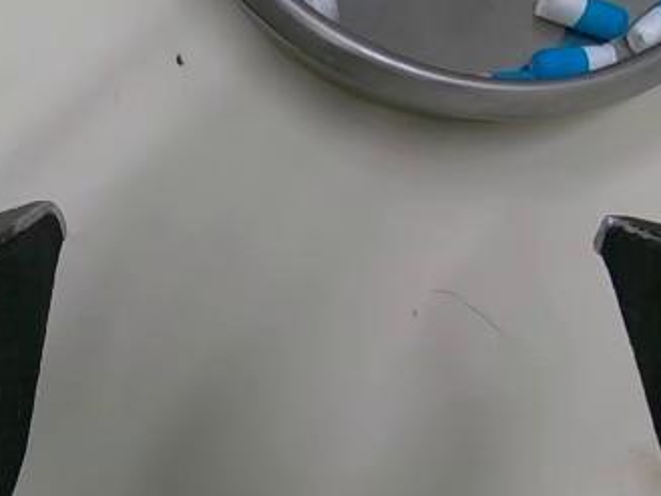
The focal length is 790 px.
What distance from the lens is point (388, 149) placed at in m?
0.157

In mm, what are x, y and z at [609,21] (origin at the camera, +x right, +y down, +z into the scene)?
(59, -48, 166)

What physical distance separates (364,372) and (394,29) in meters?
0.071

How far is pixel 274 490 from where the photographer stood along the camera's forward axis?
0.139m

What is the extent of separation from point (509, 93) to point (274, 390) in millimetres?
67

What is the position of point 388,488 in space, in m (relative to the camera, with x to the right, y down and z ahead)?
(0.010, 0.042, 0.142)

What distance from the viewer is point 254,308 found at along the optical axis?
0.146 meters

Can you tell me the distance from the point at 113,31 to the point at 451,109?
70mm

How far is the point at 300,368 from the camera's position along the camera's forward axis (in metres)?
0.145

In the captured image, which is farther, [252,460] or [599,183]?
[599,183]

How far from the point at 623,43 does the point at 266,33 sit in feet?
0.248

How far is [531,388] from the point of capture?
14.9 centimetres

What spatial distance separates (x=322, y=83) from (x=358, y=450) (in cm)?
7.1

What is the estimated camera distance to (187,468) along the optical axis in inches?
5.42

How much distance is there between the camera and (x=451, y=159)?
0.158 metres

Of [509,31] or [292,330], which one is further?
[509,31]

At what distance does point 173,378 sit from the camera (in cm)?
14.1

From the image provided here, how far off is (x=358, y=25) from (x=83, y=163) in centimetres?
6.4

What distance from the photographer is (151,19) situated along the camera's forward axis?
156mm

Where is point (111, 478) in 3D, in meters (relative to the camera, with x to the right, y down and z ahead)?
(-0.038, 0.040, 0.135)
